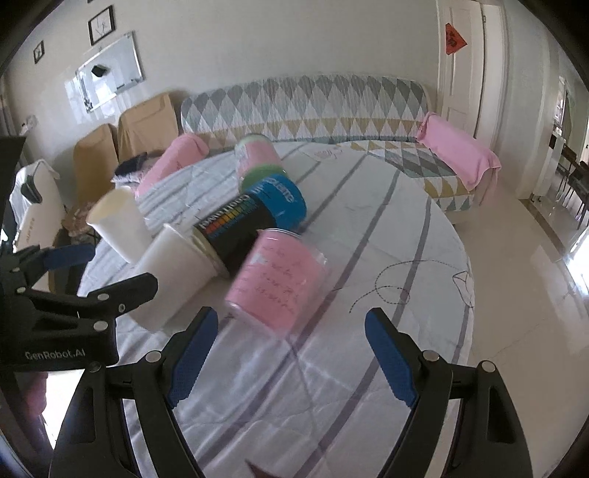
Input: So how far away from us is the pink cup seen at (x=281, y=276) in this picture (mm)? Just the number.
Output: 154
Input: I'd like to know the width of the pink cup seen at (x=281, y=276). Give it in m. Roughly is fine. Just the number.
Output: 0.06
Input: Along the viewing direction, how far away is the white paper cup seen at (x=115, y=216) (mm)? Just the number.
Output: 195
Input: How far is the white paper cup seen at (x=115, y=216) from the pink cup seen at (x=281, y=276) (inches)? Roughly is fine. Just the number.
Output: 8
